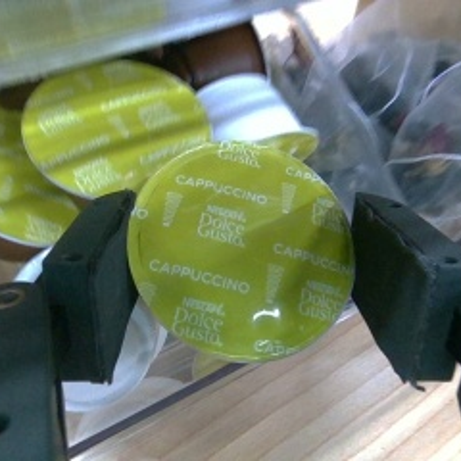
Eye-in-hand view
width of the green-lidded cappuccino capsule in scene (centimetres) = 4.7
